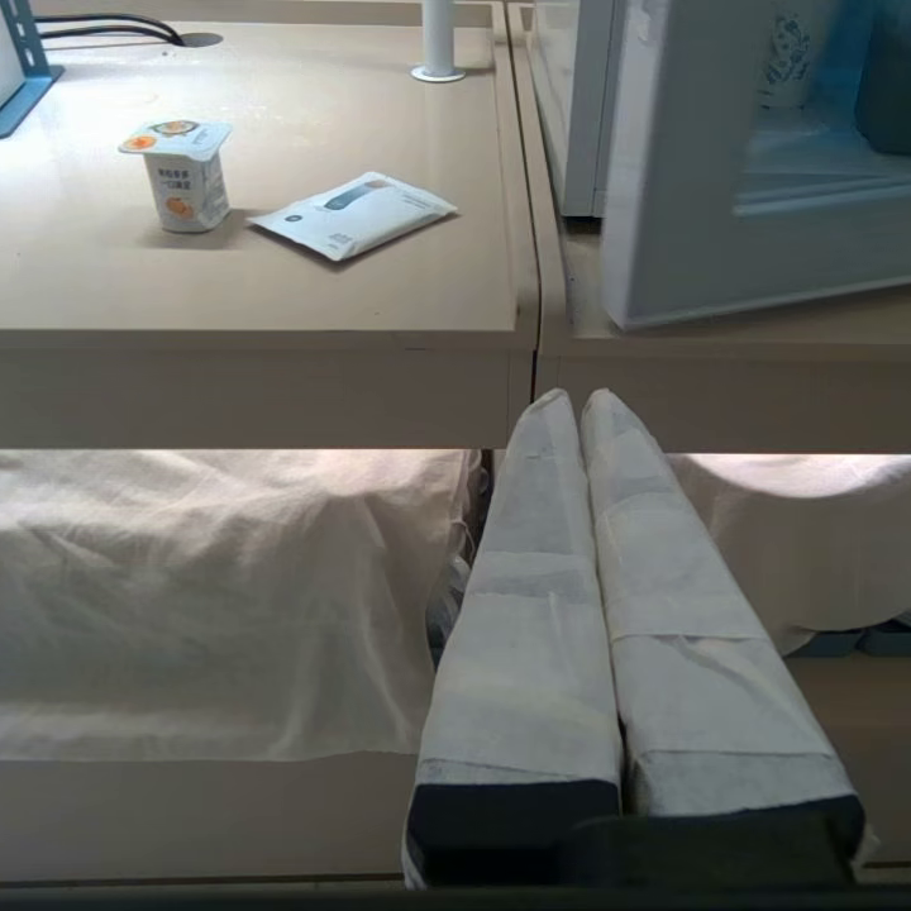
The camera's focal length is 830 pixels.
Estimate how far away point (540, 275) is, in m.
0.51
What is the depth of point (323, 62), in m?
0.88
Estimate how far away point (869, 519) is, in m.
0.80
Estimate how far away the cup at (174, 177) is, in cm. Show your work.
Actual span ~ 7.6 cm
Edges: (174, 233), (176, 120)
Span in the image = sqrt((176 - 174)**2 + (233 - 120)**2) = 113 px
Depth = focal length * actual span / span in the image = 830 * 7.6 / 113 = 55.8 cm
